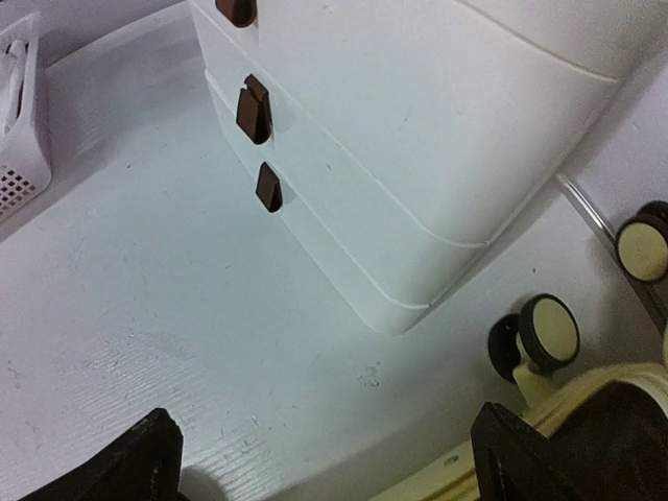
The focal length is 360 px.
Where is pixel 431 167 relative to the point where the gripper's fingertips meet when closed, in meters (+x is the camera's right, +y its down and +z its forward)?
(0.030, -0.076, 0.007)

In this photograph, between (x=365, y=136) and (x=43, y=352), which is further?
(x=43, y=352)

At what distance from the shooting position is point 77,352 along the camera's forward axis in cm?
24.3

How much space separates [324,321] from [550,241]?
0.22m

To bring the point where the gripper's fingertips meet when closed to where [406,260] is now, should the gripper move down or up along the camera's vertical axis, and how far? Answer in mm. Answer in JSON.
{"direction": "up", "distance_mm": 47}

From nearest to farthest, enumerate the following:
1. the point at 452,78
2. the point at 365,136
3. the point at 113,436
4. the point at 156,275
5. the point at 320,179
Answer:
the point at 452,78
the point at 365,136
the point at 320,179
the point at 113,436
the point at 156,275

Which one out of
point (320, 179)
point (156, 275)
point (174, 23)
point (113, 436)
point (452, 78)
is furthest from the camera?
point (174, 23)

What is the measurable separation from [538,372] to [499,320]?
0.177ft

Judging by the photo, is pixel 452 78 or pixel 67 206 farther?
pixel 67 206

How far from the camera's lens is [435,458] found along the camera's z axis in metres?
0.22

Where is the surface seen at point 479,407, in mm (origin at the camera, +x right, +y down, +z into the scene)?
(113, 116, 233)

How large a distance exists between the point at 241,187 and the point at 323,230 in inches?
4.99

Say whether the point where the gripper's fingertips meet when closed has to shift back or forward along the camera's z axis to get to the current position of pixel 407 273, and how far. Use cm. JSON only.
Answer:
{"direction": "forward", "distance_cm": 6.3}

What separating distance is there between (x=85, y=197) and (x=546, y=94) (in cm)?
38.1

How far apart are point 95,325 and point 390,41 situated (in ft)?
0.97

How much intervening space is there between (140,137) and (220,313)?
221 millimetres

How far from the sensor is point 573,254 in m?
0.29

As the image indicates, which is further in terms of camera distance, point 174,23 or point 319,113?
point 174,23

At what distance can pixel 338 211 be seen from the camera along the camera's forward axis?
180 mm

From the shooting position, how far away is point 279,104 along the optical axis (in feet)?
0.55

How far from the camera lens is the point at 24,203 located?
29.4 centimetres

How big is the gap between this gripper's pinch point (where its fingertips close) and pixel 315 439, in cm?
15.3

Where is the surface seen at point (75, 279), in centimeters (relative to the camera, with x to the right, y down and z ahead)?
(-22.6, 2.5, 27.0)

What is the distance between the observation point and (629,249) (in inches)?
8.11

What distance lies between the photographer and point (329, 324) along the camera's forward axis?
261mm

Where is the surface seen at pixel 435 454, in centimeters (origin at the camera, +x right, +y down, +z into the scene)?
(7.7, 14.4, 22.0)

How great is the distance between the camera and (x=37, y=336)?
24.5 cm
